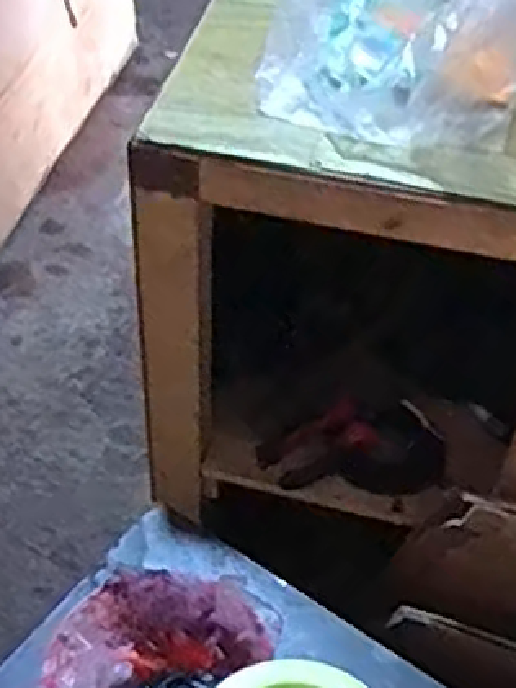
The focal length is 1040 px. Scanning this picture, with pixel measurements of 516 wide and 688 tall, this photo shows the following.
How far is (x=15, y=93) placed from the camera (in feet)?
7.302

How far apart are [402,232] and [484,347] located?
0.965 feet

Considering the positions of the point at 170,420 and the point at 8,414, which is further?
the point at 8,414

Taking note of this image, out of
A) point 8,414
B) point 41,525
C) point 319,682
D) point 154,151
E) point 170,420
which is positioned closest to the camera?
point 319,682

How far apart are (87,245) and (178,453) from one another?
4.272 feet

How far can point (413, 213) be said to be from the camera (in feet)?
2.143

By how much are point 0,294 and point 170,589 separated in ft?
4.856

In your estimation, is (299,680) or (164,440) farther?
(164,440)

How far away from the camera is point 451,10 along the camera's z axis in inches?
25.56

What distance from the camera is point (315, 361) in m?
0.889

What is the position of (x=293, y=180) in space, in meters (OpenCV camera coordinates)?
(0.021, -0.101, 0.669)

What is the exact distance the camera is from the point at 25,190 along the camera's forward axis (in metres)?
2.297

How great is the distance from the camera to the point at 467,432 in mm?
946

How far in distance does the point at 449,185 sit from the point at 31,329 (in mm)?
1545

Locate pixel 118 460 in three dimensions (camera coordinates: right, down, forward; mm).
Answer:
(-244, 203, 1795)

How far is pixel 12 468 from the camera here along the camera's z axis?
1.821m

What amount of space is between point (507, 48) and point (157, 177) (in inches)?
8.70

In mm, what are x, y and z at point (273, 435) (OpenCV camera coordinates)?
(13, 80, 908)

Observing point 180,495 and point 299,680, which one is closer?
point 299,680

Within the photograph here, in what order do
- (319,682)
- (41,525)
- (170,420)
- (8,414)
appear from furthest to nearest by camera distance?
(8,414)
(41,525)
(170,420)
(319,682)

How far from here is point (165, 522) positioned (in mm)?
830

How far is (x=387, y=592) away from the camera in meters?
0.880

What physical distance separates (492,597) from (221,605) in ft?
0.759
